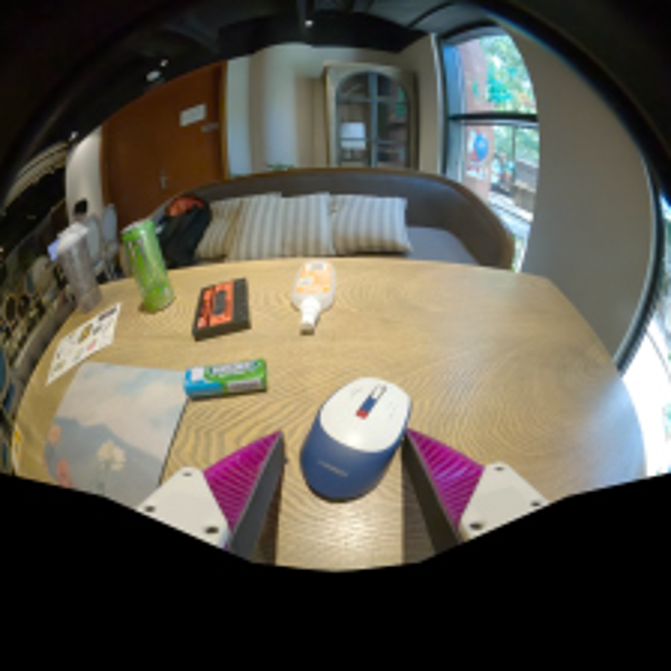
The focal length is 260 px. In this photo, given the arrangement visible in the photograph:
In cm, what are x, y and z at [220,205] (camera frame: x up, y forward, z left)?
(71.8, 122.1, 64.1)

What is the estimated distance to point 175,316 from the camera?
1.134 feet

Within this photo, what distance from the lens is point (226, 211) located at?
3.891 feet

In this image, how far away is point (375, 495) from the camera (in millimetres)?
164

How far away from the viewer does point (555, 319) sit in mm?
325

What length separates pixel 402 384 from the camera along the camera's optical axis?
0.244 m

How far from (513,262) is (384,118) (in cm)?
198.6

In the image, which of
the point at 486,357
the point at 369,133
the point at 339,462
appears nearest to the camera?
the point at 339,462

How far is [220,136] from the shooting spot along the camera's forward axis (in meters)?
2.021

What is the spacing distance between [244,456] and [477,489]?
112mm

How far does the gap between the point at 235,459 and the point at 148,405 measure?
182 mm

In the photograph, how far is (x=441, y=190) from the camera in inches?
43.42

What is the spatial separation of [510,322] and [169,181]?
3.466 meters

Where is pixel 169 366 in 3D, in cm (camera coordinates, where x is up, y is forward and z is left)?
(-3.8, 26.6, 19.9)

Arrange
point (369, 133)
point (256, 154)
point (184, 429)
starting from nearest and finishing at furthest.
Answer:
point (184, 429), point (369, 133), point (256, 154)

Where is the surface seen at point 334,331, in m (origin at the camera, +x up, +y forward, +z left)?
(0.005, 0.309, 0.002)

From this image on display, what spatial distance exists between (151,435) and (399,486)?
22.8 centimetres

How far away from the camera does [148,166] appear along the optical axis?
6.628 feet

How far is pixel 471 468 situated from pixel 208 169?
325.9 cm

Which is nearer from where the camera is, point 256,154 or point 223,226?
point 223,226

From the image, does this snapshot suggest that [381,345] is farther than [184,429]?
Yes

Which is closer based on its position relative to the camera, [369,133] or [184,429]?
[184,429]

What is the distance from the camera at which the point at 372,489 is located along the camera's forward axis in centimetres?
16.8
